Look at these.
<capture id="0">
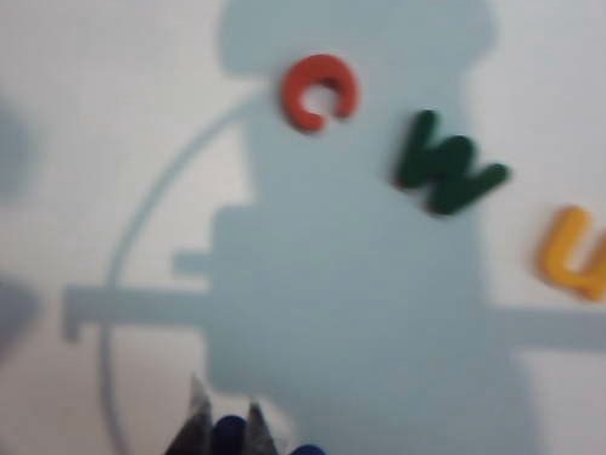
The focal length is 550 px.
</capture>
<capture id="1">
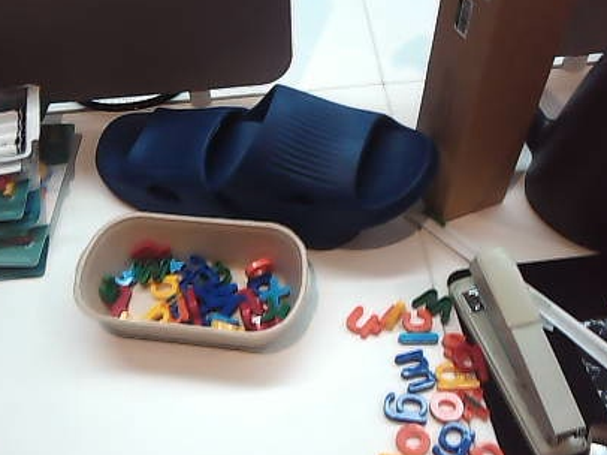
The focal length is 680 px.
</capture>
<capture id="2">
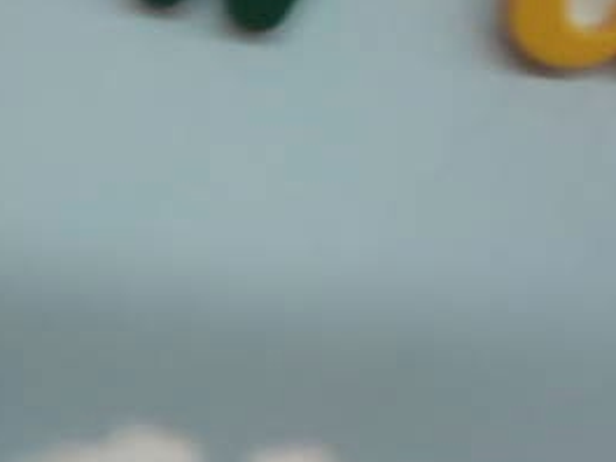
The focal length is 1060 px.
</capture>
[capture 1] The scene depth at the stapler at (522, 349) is 49.6cm.
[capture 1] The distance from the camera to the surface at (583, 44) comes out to 74.4cm.
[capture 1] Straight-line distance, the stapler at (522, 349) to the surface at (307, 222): 19.8cm.
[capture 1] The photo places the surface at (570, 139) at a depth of 58.8cm.
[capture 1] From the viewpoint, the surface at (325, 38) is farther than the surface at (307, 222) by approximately 23.2cm.
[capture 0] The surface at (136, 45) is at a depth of 17.7cm.
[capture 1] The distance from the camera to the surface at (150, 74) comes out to 69.7cm.
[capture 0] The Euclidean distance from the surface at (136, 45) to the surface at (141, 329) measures 9.5cm.
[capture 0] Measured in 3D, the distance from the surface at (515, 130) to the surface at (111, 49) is 13.1cm.
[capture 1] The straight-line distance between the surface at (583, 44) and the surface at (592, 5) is 4.5cm.
